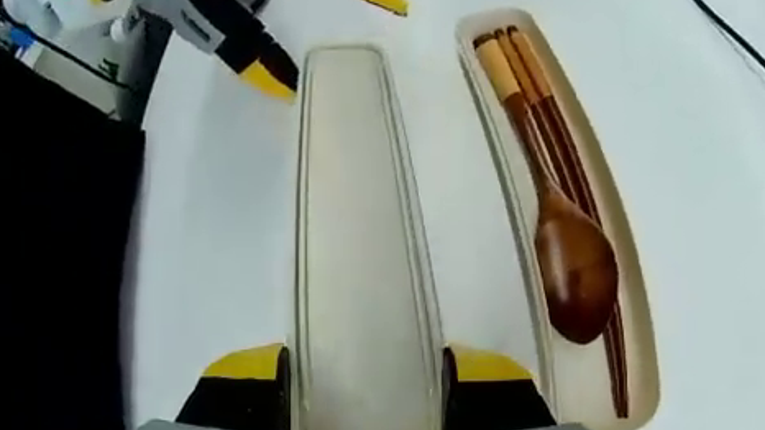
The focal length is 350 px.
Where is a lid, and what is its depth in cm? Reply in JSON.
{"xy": [361, 255], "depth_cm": 13.1}
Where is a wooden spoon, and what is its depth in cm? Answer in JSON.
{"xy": [565, 230], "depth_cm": 13.6}
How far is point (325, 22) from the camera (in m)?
0.264
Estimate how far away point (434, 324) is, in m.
0.119
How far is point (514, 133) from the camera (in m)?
0.171
